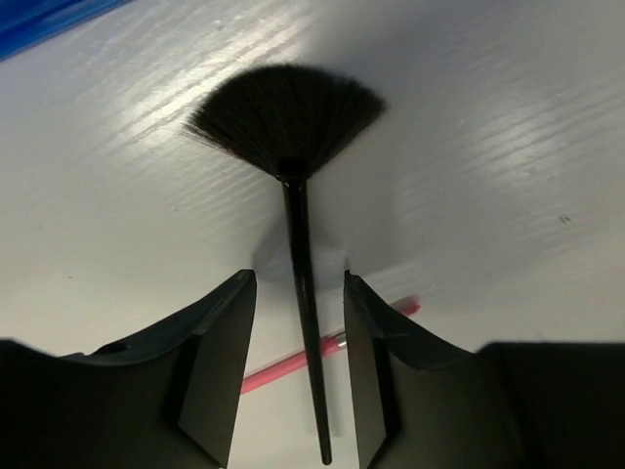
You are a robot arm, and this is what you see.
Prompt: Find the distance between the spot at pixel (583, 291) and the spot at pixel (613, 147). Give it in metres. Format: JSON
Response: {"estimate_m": 0.060}

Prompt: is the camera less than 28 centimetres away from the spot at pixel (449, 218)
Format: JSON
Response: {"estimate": true}

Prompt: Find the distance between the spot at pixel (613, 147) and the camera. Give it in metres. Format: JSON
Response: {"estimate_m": 0.121}

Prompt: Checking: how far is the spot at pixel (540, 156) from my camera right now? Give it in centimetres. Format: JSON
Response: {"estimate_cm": 12.4}

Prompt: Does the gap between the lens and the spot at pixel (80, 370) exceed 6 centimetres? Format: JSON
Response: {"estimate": false}

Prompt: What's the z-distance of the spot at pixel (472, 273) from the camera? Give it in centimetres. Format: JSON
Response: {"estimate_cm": 15.0}

